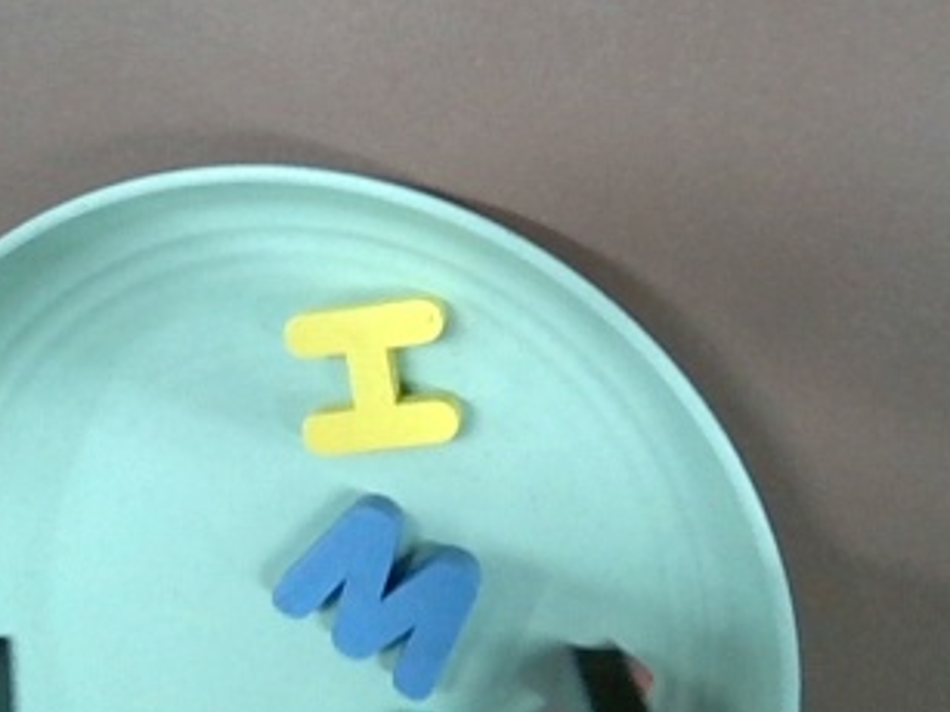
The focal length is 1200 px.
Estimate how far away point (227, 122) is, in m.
0.250
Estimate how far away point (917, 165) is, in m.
0.225
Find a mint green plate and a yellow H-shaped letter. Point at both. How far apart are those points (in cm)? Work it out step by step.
Mint green plate: at (78, 475), depth ≈ 26.5 cm
Yellow H-shaped letter: at (379, 416), depth ≈ 24.4 cm
Offset across the image ≈ 6.8 cm
Depth offset = 26.5 − 24.4 = 2.1 cm
Straight-line distance = √(offset across the image² + depth offset²) = √(6.8² + 2.1²) = 7.1 cm
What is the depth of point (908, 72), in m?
0.223
